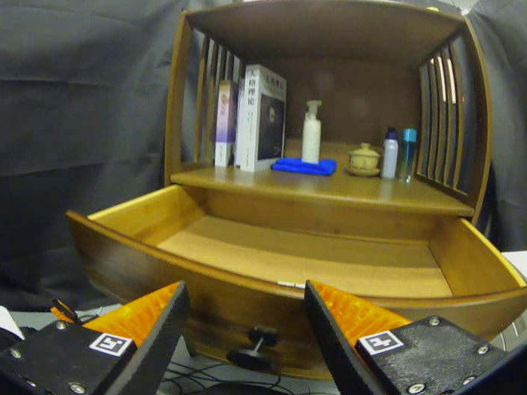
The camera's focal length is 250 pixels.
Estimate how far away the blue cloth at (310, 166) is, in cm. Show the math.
Physical span: about 14.7 cm
Endpoints: (271, 166), (335, 167)
Span in the image = sqrt((335 - 271)^2 + (167 - 166)^2) = 64 px
Distance from the camera = focal length * physical span / span in the image = 250 * 14.7 / 64 = 57.4 cm
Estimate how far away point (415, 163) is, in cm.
56.3
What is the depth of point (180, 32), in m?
0.379
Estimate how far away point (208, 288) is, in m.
0.171
